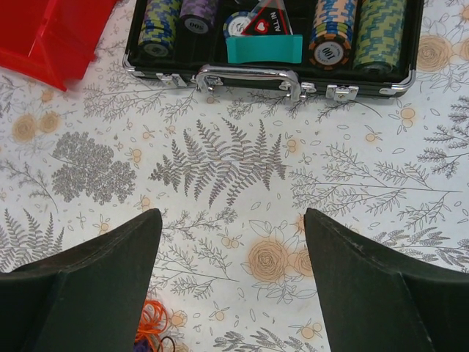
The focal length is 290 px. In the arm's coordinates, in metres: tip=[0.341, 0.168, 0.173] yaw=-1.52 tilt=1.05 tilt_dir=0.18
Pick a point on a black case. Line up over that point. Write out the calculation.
Black case: at (198, 64)
Spot straight below the gripper: (269, 222)
Gap right in the picture ≈ -0.065 m
Gap up in the picture ≈ 0.163 m
Picture right, in the arm's axes = (cos(yaw), sin(yaw)) = (cos(-1.52), sin(-1.52)) = (0.051, -0.999)
Picture up, in the arm's axes = (-sin(yaw), cos(yaw)) = (0.999, 0.051)
Move = gap right · picture right + gap up · picture up = -0.065 · (0.051, -0.999) + 0.163 · (0.999, 0.051) = (0.160, 0.073) m
Goal = tip + move = (0.341, 0.168) + (0.160, 0.073) = (0.501, 0.241) m
Length of the move = √(0.160² + 0.073²) = 0.176 m
Lined up before the move (within 0.02 m)? 0.176 ≥ 0.02, so no
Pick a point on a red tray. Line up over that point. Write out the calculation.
Red tray: at (49, 37)
Spot straight below the gripper: (269, 222)
Gap right in the picture ≈ -0.222 m
Gap up in the picture ≈ 0.197 m
Picture right, in the arm's axes = (cos(yaw), sin(yaw)) = (cos(-1.52), sin(-1.52)) = (0.051, -0.999)
Picture up, in the arm's axes = (-sin(yaw), cos(yaw)) = (0.999, 0.051)
Move = gap right · picture right + gap up · picture up = -0.222 · (0.051, -0.999) + 0.197 · (0.999, 0.051) = (0.185, 0.232) m
Goal = tip + move = (0.341, 0.168) + (0.185, 0.232) = (0.526, 0.400) m
Length of the move = √(0.185² + 0.232²) = 0.297 m
Lined up before the move (within 0.02 m)? 0.297 ≥ 0.02, so no
